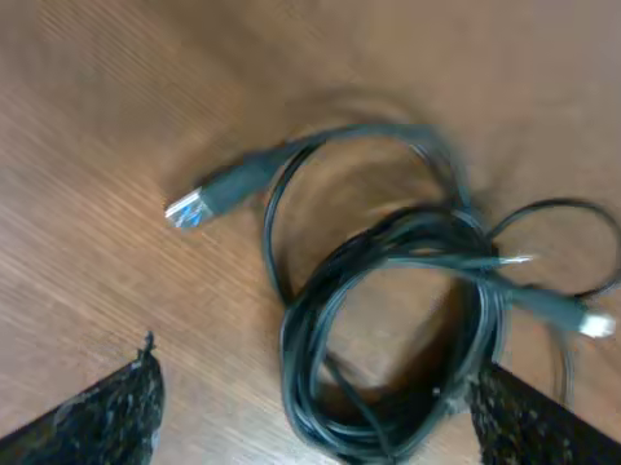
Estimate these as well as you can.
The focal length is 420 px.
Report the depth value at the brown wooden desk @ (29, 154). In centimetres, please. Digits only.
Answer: 14.0
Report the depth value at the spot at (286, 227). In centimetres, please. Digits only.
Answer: 16.3
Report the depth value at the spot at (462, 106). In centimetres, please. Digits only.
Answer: 18.4
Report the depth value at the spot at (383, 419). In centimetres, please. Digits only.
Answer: 17.3
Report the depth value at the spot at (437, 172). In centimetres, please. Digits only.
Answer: 18.1
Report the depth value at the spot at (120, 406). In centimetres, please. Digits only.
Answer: 7.5
